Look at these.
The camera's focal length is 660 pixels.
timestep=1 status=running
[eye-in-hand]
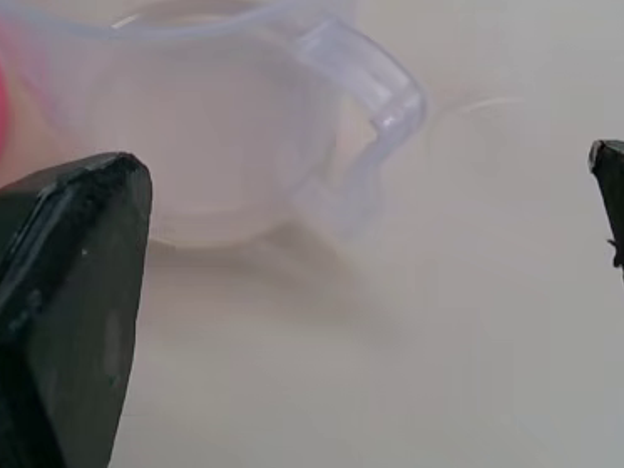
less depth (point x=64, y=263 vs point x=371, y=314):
point x=64, y=263
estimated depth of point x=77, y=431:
6.9 cm
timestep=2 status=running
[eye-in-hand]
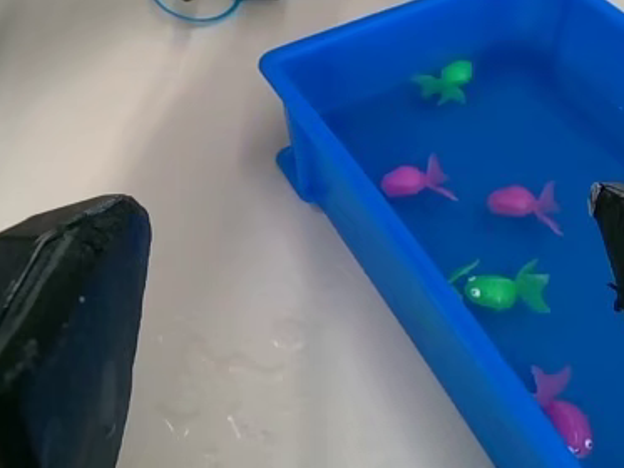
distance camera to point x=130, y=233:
8.9 cm
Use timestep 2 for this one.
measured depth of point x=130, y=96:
45.7 cm
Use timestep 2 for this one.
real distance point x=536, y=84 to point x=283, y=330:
22.7 cm
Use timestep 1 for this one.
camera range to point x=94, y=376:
7.3 cm
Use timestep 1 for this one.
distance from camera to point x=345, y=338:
19.8 cm
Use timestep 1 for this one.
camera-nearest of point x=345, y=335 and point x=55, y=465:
point x=55, y=465
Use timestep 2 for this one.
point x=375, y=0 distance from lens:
50.0 cm
